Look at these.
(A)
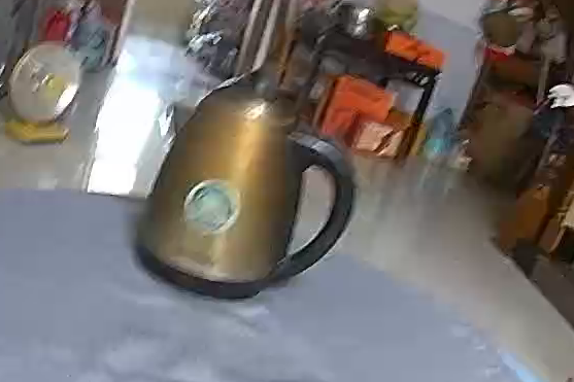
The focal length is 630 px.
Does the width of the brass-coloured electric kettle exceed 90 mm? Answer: Yes
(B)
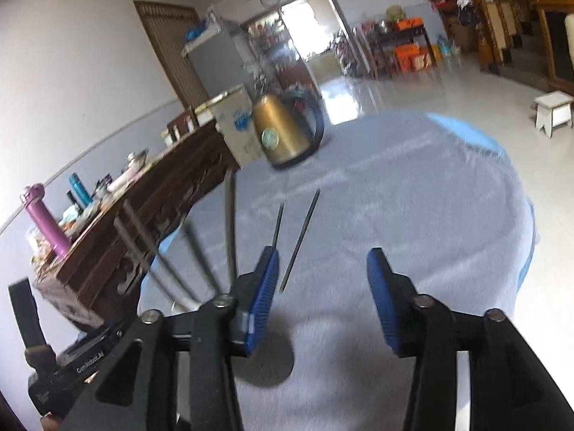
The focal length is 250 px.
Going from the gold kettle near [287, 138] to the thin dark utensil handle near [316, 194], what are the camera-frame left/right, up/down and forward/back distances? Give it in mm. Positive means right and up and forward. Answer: 81, -142, -146
